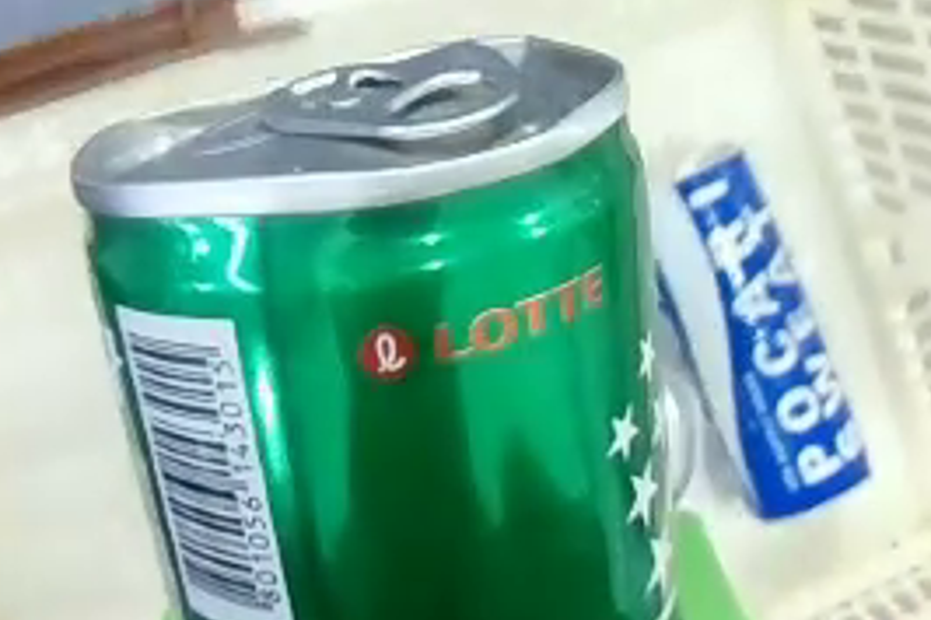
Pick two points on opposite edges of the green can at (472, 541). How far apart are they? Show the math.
True size ~ 4.5 cm
Opposite edges: (175, 598), (667, 505)
Size in pixels = sqrt((667 - 175)**2 + (598 - 505)**2) = 501 px
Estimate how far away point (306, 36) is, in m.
0.264
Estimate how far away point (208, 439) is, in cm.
10.0
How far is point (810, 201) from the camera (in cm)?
47.8
